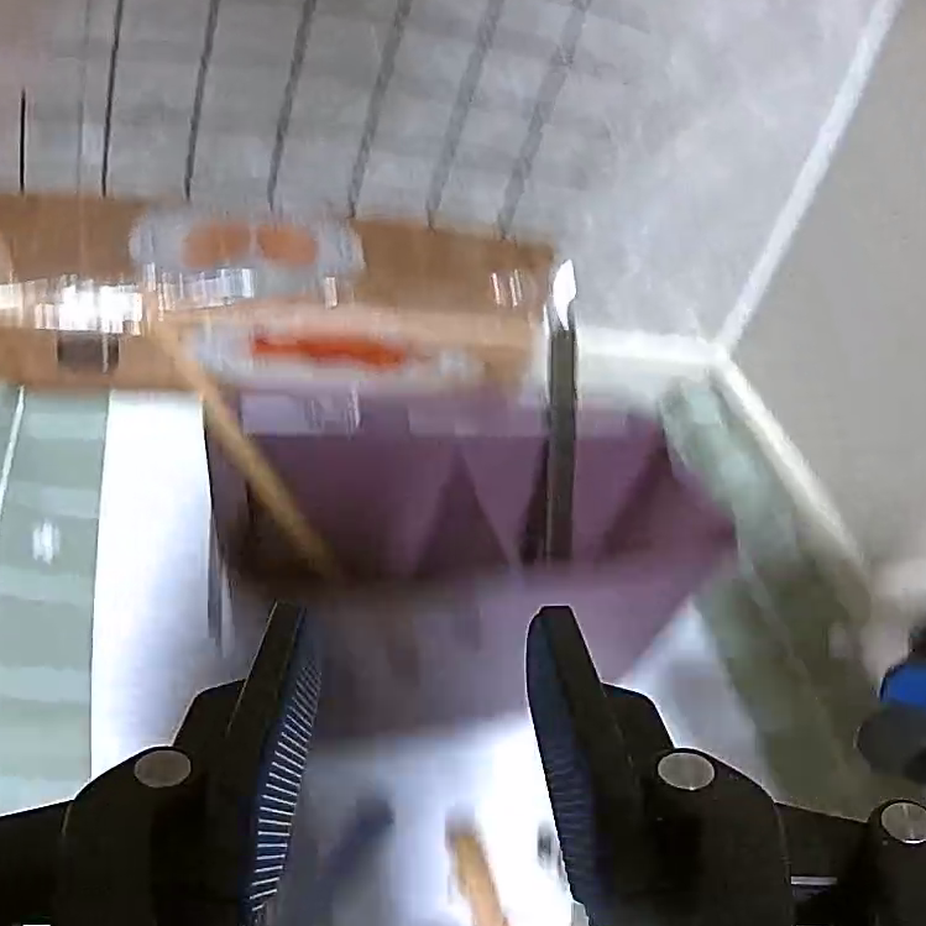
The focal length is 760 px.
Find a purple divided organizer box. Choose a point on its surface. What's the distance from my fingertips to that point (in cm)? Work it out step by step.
Where the fingertips would meet: at (417, 624), depth ≈ 13.1 cm
Purple divided organizer box: at (418, 490), depth ≈ 29.3 cm
Forward = object depth - fingertip depth = 29.3 - 13.1 = 16.2 cm
Right of the fingertips ≈ 0.0 cm
Down from the fingertips ≈ -1.0 cm
Distance = √(forward² + right² + down²) = √(16.2² + 0.0² + (-1.0)²) = 16.2 cm
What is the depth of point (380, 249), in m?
0.382
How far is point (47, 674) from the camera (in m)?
0.266
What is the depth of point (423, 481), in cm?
29.2
